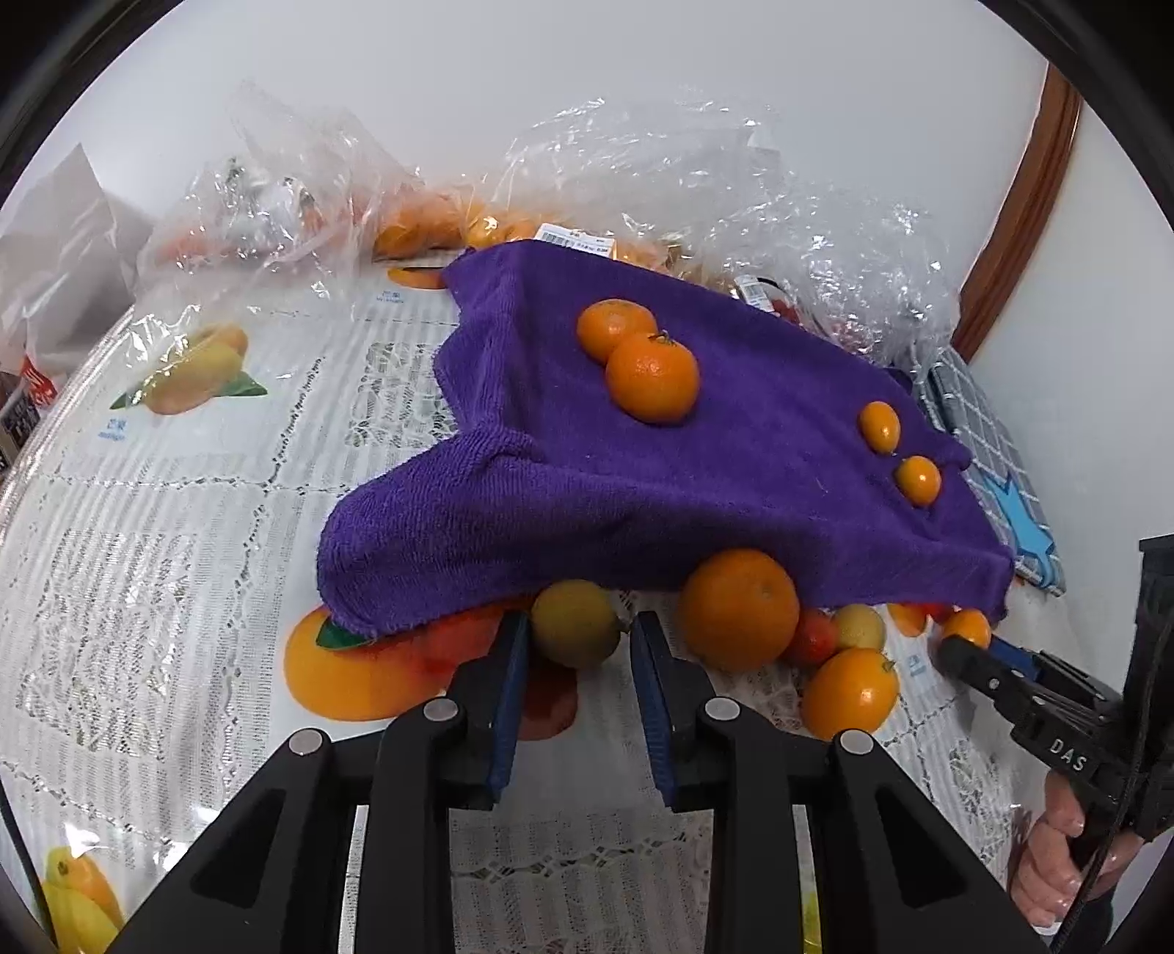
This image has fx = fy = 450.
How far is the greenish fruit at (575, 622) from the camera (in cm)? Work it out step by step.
True span ≈ 2.4 cm
Edge pixels: (570, 581), (582, 669)
Span in pixels = sqrt((582 - 570)^2 + (669 - 581)^2) = 89 px
Depth = focal length * true span / span in pixels = 450 * 2.4 / 89 = 12.1 cm
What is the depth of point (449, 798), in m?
0.065
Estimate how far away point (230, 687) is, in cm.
8.7
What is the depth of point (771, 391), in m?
0.272
